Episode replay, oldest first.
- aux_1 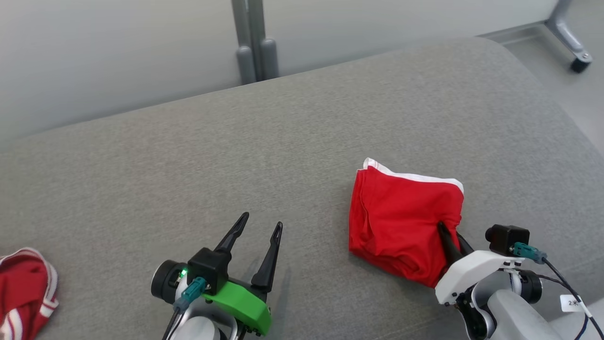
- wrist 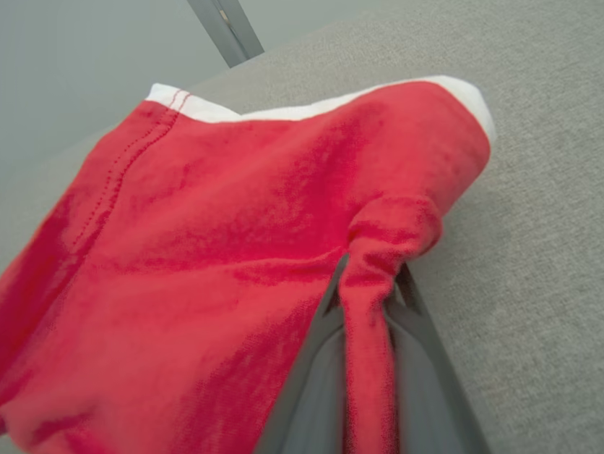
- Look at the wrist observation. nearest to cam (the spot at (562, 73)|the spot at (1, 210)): the spot at (562, 73)
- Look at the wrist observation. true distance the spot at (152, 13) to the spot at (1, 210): 0.437 metres
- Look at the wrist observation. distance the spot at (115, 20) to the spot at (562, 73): 0.705 metres
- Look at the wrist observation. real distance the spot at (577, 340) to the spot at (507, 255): 0.038 metres
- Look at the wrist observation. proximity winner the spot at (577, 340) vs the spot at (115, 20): the spot at (577, 340)
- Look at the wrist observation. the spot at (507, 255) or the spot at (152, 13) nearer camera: the spot at (507, 255)
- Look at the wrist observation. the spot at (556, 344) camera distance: 0.107 metres
